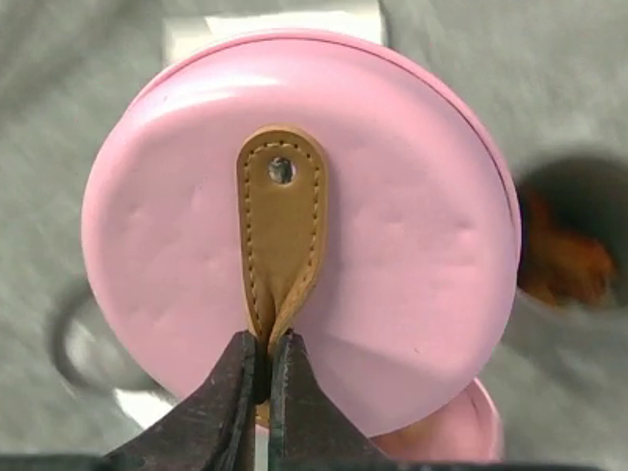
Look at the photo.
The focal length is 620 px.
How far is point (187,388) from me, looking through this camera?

Approx. 16.5 cm.

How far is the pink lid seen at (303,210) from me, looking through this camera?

Approx. 12.9 cm.

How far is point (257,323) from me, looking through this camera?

Approx. 14.2 cm.

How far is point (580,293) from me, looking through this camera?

Approx. 46.6 cm.

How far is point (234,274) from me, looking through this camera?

Approx. 14.5 cm.

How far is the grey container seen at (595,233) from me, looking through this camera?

Approx. 44.5 cm.

